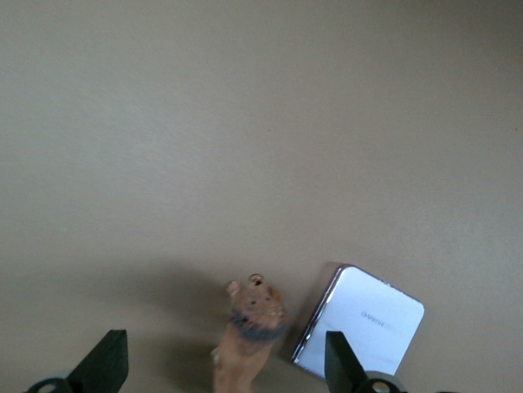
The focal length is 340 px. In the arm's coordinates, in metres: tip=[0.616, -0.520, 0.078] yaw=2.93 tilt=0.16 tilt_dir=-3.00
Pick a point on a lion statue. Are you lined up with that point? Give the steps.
Lion statue: at (248, 345)
Going straight down, the gripper lands at: (217, 291)
Gap right in the image ≈ 0.014 m
Gap up in the image ≈ -0.016 m
Image right, in the arm's axes = (cos(yaw), sin(yaw)) = (cos(2.93), sin(2.93)) = (-0.978, 0.210)
Image up, in the arm's axes = (-sin(yaw), cos(yaw)) = (-0.210, -0.978)
Move = gap right × image right + gap up × image up = 0.014 × (-0.978, 0.210) + (-0.016) × (-0.210, -0.978) = (-0.010, 0.019) m
Target = tip + move = (0.616, -0.520) + (-0.010, 0.019) = (0.606, -0.501) m
Distance to move = √((-0.010)² + 0.019²) = 0.021 m
Lined up (within 0.02 m)? 0.021 ≥ 0.02, so no
